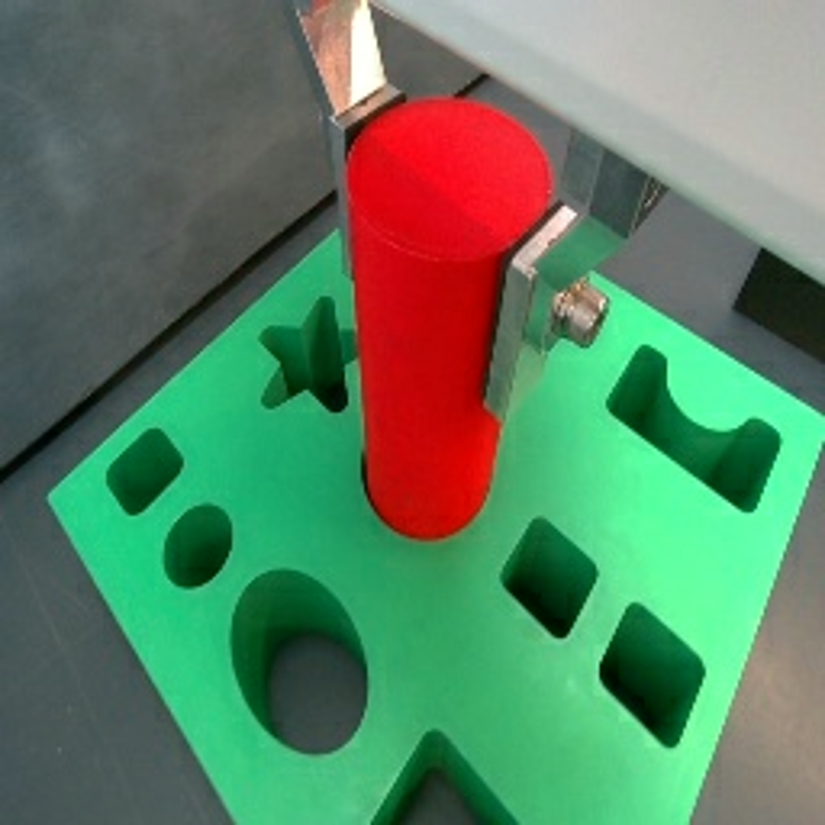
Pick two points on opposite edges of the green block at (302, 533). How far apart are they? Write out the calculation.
Actual size ~ 27.0 cm
Edges: (52, 497), (763, 600)
Size in pixels = sqrt((763 - 52)**2 + (600 - 497)**2) = 718 px
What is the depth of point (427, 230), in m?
0.114
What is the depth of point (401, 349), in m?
0.130
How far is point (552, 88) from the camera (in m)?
0.073
